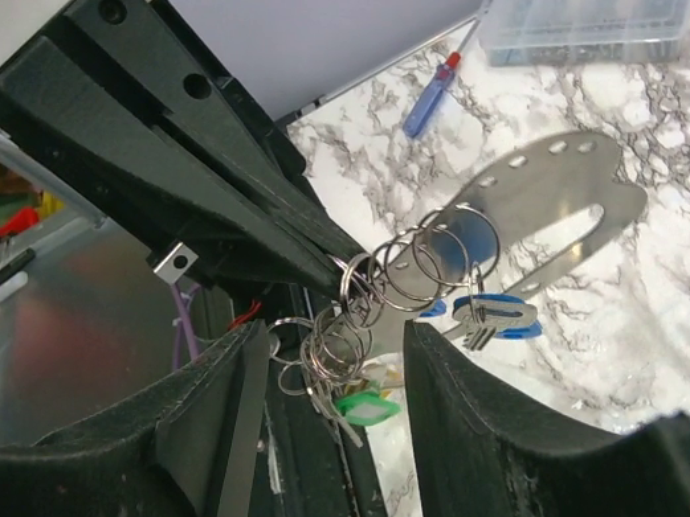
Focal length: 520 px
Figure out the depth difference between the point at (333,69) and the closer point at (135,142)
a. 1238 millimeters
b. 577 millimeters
b
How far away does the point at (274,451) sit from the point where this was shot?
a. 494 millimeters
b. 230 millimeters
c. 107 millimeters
a
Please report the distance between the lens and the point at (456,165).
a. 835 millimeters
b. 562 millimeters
b
